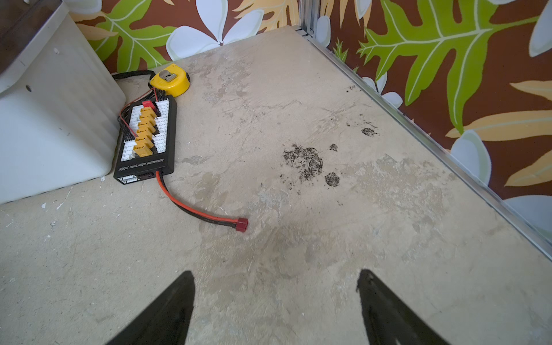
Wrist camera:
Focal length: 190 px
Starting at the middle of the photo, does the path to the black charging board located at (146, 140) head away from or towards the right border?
away from
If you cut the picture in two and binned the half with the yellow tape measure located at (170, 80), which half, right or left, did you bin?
left
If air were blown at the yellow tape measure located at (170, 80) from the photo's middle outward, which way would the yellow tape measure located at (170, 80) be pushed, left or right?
left
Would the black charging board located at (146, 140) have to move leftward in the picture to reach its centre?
no
